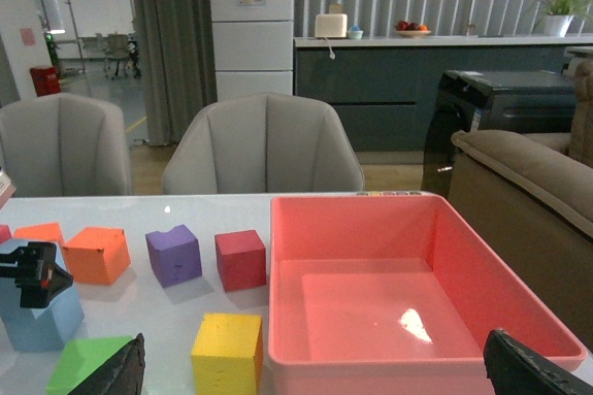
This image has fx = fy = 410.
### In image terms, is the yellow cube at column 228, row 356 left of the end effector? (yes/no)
yes

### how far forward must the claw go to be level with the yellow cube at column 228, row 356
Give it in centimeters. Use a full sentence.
Projected onto the approach axis, the distance from the fingertips to the yellow cube at column 228, row 356 comes to 20.3 centimeters.

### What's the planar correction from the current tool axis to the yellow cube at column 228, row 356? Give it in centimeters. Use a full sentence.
Move the gripper 4.2 centimeters to the left and 20.2 centimeters down.

